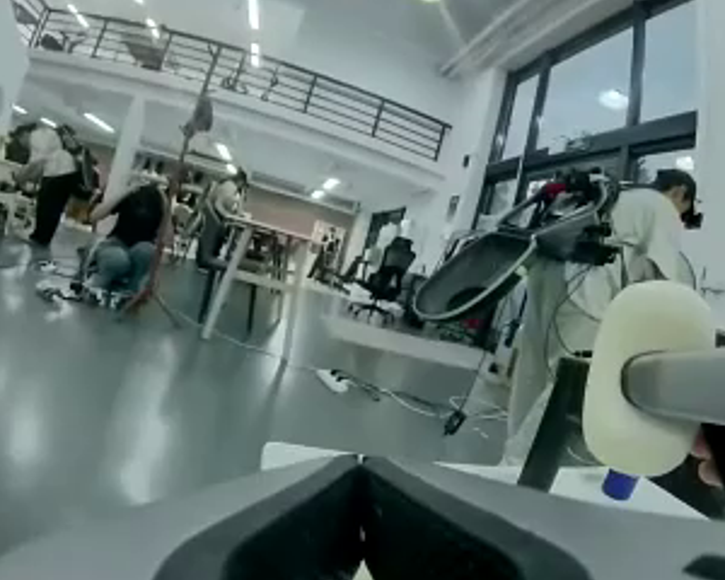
> How much distance separates the camera from pixel (581,78)?
398cm
> How much distance separates the camera from pixel (167,385)?
143cm
> How much distance separates the camera from pixel (559,88)?
437cm
> How much distance separates the camera from pixel (443,3)?
488cm
> How much distance separates the camera from pixel (281,351)?
237cm
